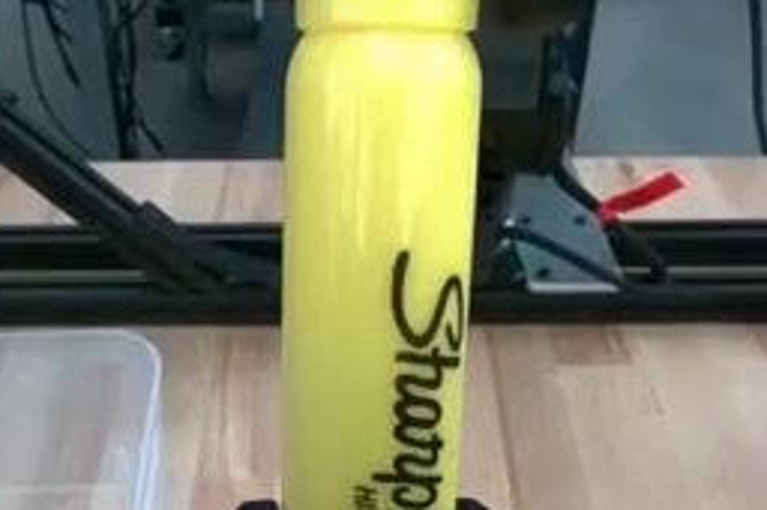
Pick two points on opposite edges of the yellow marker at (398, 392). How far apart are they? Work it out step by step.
Physical size ≈ 1.5 cm
Opposite edges: (286, 391), (459, 393)
Apparent size = √((459 - 286)² + (393 - 391)²) = 173 px
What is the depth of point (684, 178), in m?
0.632
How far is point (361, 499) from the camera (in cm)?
8.8
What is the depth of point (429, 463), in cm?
8.8
